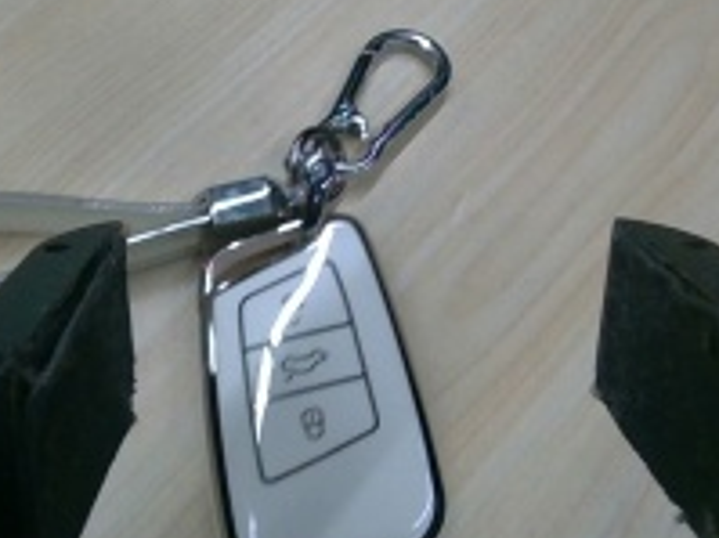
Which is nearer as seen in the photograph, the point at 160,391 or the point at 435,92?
the point at 160,391

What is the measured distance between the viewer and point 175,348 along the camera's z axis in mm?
157

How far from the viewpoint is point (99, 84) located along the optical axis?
0.581ft

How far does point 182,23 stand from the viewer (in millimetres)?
186

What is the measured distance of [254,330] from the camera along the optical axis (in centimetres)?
14.6

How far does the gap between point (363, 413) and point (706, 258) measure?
6.9cm

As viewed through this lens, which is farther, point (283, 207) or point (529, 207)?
point (529, 207)

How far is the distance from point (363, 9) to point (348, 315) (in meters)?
0.087

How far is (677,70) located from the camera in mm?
198

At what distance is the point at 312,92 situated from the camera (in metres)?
0.183

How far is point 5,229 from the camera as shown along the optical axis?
0.160 metres

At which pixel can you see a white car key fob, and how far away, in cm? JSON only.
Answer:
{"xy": [319, 395], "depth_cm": 14.2}

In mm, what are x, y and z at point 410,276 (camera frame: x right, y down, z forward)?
(10, 1, 169)

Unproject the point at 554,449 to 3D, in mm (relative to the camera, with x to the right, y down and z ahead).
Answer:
(38, 35, 159)

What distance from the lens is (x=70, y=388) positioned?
7.6cm

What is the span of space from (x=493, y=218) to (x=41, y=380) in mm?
124
